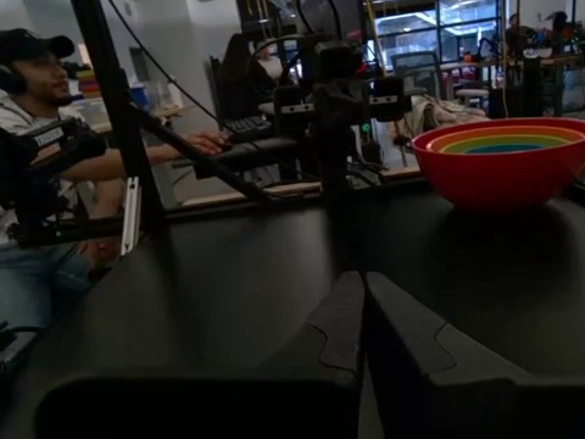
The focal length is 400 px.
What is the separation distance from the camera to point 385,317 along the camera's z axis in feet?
0.260

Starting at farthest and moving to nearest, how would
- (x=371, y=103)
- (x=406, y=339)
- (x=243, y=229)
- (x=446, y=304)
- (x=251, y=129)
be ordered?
(x=251, y=129)
(x=243, y=229)
(x=371, y=103)
(x=446, y=304)
(x=406, y=339)

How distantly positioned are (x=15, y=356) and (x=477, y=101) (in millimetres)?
3722

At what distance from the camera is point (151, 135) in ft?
2.631

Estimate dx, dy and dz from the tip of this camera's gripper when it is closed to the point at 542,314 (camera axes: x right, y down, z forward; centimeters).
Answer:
(20.9, 6.7, 23.4)

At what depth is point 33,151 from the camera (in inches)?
30.06

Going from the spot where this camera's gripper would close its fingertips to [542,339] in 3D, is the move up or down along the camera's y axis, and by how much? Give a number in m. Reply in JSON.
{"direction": "down", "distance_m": 0.080}

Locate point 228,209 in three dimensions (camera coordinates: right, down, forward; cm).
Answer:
(-12.2, -2.0, 78.1)

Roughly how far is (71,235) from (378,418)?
2.441 ft

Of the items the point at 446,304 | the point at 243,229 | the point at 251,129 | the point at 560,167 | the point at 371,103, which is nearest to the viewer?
the point at 446,304

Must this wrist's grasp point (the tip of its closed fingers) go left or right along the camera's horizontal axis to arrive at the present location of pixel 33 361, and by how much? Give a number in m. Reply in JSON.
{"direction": "left", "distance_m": 0.286}

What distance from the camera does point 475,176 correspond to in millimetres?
501

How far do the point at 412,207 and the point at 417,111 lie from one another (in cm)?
202.9

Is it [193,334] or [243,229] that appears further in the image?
[243,229]

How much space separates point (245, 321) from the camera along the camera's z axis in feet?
1.393

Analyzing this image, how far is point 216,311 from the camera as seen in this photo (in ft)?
1.492

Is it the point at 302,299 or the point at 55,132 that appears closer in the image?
the point at 302,299

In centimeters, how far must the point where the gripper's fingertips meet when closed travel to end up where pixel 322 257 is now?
42.8

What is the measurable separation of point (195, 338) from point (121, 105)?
0.494 meters

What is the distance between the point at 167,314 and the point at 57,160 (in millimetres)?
485

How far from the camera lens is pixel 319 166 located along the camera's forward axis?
742mm

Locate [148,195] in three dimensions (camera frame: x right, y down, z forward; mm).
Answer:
(-270, -44, 766)

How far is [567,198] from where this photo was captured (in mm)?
570

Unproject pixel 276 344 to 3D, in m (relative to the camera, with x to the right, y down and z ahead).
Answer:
(-0.015, 0.118, 0.376)

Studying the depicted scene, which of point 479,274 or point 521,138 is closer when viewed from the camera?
point 479,274

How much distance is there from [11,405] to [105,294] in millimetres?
190

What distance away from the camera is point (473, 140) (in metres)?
0.649
